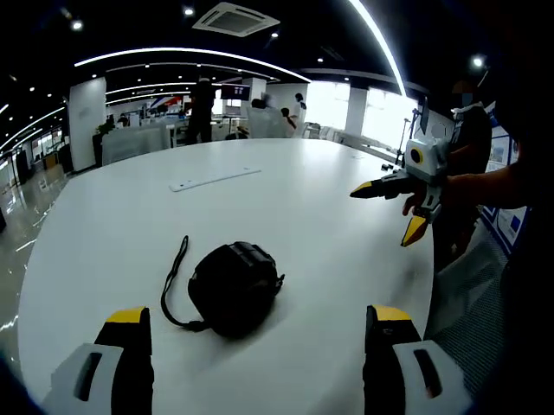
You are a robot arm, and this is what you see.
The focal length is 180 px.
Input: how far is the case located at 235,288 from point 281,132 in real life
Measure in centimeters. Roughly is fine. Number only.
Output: 180
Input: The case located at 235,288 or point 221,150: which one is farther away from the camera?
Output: point 221,150
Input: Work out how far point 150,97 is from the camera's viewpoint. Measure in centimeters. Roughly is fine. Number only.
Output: 432
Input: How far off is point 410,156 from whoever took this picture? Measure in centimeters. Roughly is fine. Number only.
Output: 22
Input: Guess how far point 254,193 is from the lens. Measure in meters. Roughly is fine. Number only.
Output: 0.45
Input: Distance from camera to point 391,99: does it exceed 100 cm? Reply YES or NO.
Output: YES.
